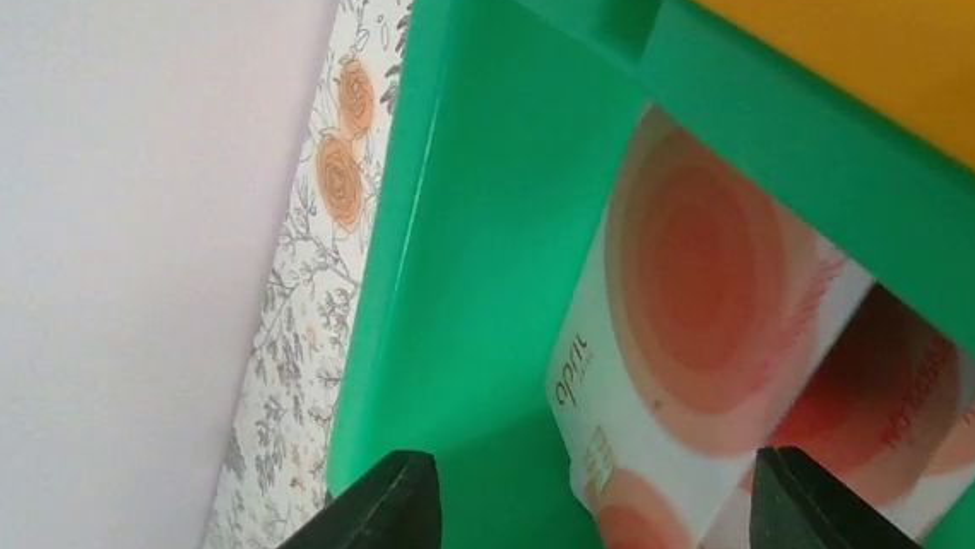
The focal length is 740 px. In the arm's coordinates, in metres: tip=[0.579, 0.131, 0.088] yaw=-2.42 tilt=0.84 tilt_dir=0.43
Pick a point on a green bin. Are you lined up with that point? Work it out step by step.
Green bin: pixel (496, 206)
Where the gripper would land if it went straight down: (697, 441)
Error right in the picture ≈ -0.030 m
Error up in the picture ≈ 0.033 m
Picture right, in the arm's axes = (cos(yaw), sin(yaw)) = (cos(-2.42), sin(-2.42)) = (-0.751, -0.661)
Picture up, in the arm's axes = (-sin(yaw), cos(yaw)) = (0.661, -0.751)
Move = error right × picture right + error up × picture up = -0.030 × (-0.751, -0.661) + 0.033 × (0.661, -0.751) = (0.044, -0.005) m
Goal = tip + move = (0.579, 0.131) + (0.044, -0.005) = (0.623, 0.126) m
Length of the move = √(0.044² + (-0.005)²) = 0.044 m
Lined up (within 0.02 m)? 0.044 ≥ 0.02, so no
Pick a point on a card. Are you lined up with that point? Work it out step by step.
Card: pixel (700, 308)
Where the gripper would land if it went straight down: (697, 441)
Error right in the picture ≈ -0.001 m
Error up in the picture ≈ 0.021 m
Picture right, in the arm's axes = (cos(yaw), sin(yaw)) = (cos(-2.42), sin(-2.42)) = (-0.751, -0.661)
Picture up, in the arm's axes = (-sin(yaw), cos(yaw)) = (0.661, -0.751)
Move = error right × picture right + error up × picture up = -0.001 × (-0.751, -0.661) + 0.021 × (0.661, -0.751) = (0.015, -0.015) m
Goal = tip + move = (0.579, 0.131) + (0.015, -0.015) = (0.594, 0.116) m
Length of the move = √(0.015² + (-0.015)²) = 0.021 m
Lined up (within 0.02 m)? 0.021 ≥ 0.02, so no
